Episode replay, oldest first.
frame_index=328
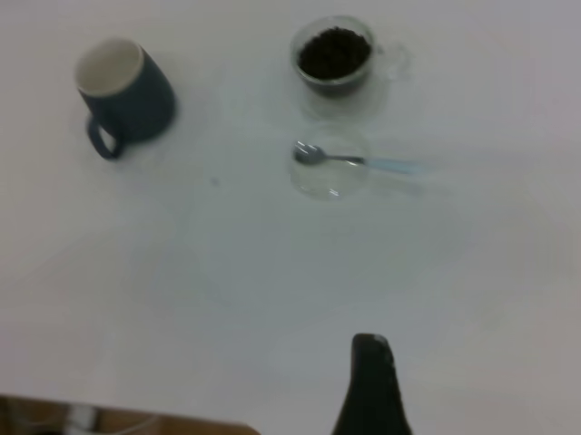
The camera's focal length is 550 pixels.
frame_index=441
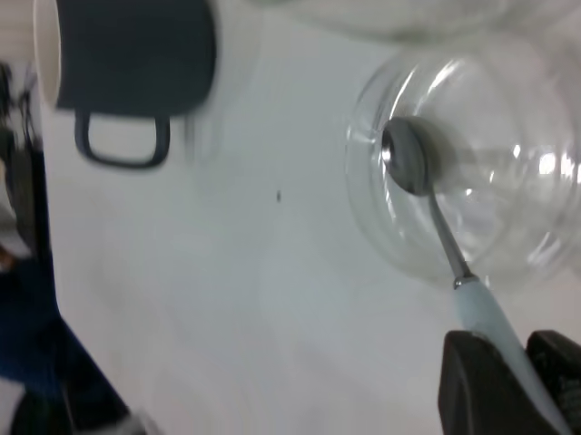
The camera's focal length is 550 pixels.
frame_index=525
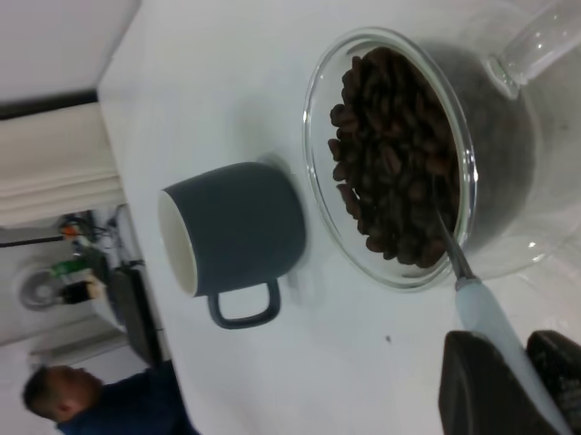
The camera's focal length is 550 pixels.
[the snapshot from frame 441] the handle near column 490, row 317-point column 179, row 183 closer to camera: handle near column 490, row 317
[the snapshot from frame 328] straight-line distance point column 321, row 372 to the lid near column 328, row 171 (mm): 203
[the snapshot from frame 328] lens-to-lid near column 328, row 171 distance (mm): 569
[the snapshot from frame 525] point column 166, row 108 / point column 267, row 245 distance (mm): 297
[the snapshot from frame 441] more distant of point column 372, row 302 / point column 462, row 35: point column 372, row 302
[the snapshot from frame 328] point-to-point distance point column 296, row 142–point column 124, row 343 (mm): 269
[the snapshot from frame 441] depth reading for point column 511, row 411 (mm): 91
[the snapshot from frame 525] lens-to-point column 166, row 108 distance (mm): 612
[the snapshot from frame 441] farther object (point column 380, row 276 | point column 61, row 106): point column 61, row 106
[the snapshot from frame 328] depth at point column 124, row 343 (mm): 535
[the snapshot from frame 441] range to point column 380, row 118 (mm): 220
